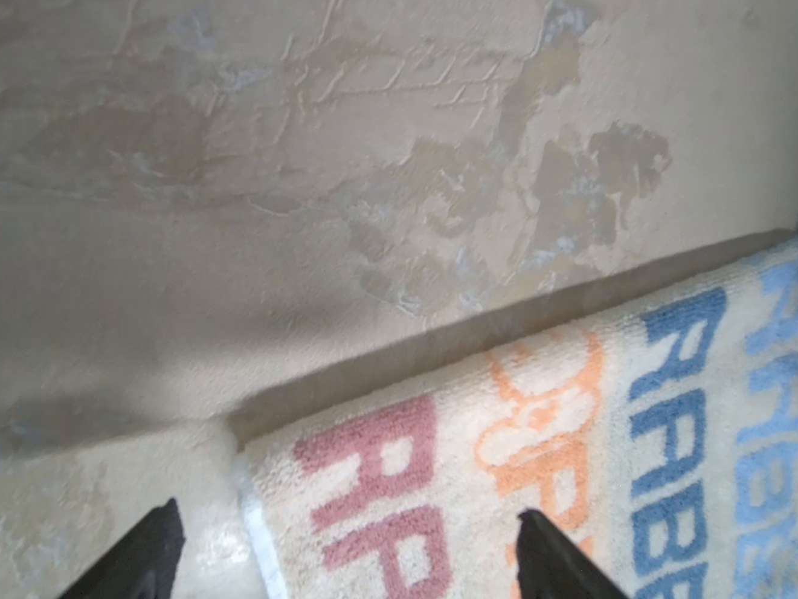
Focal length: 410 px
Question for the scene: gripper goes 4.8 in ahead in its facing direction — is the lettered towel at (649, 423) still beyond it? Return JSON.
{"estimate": false}

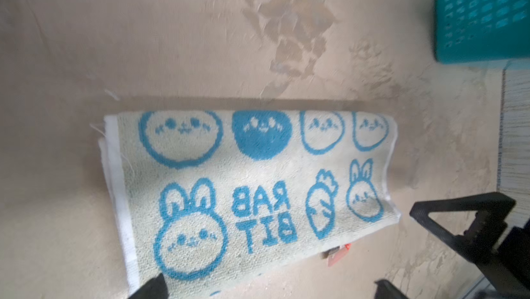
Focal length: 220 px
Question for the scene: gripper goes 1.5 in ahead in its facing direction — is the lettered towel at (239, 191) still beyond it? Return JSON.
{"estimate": true}

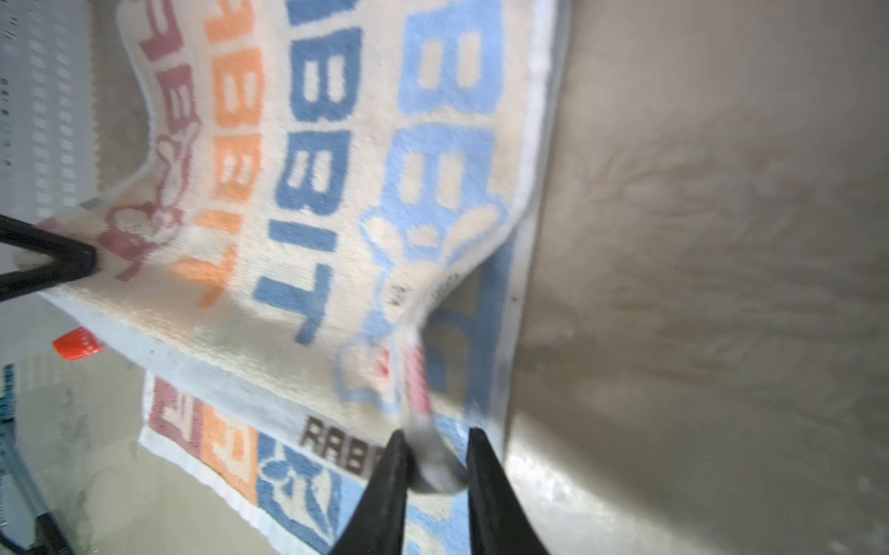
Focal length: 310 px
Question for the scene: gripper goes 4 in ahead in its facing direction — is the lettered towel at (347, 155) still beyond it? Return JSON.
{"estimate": false}

